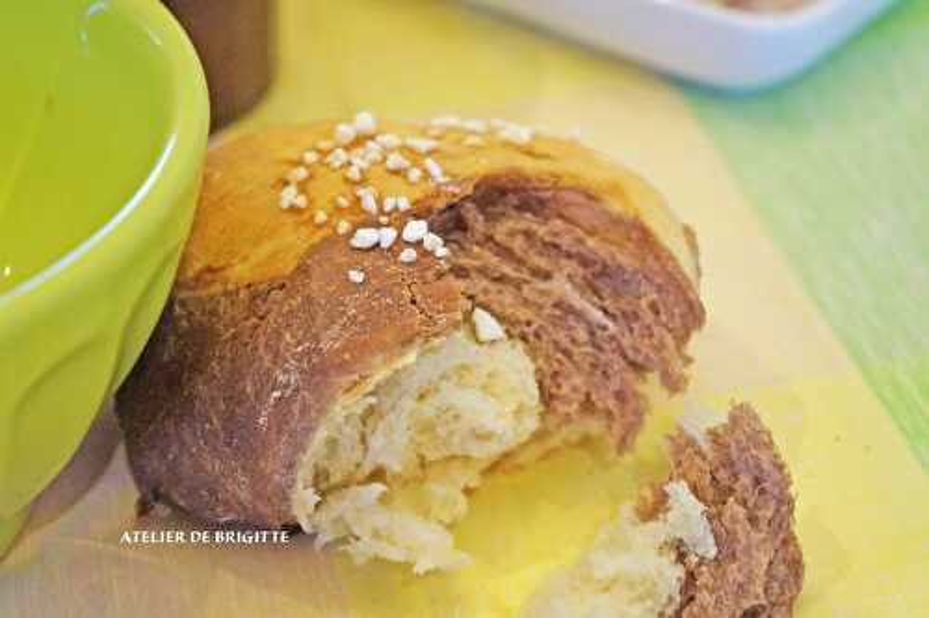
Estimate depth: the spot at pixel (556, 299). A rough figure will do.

approx. 0.35 m

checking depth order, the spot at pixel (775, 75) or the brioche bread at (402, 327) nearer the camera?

the brioche bread at (402, 327)

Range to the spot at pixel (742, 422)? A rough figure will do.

approx. 0.35 m

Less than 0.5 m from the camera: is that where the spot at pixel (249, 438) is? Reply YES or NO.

YES

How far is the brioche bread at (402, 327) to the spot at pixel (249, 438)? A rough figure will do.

approx. 0.03 m

